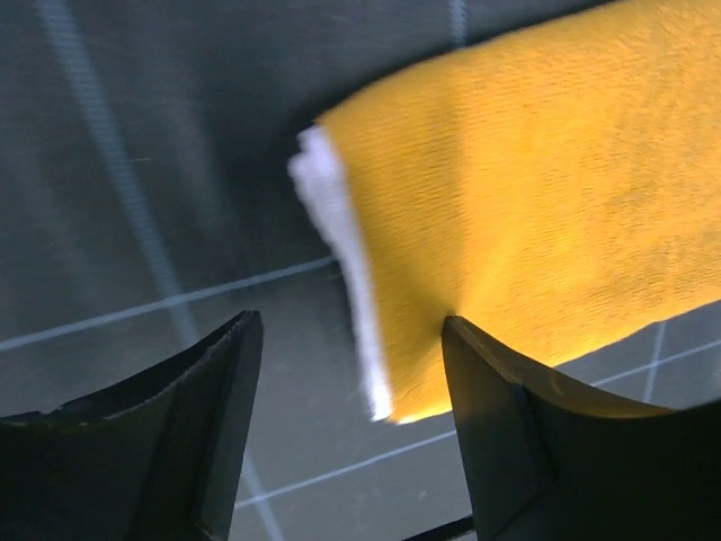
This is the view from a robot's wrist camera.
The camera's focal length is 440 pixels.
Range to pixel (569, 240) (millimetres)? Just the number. 159
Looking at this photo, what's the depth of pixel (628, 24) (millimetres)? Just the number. 134
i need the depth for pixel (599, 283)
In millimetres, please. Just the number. 171
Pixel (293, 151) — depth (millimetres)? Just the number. 139
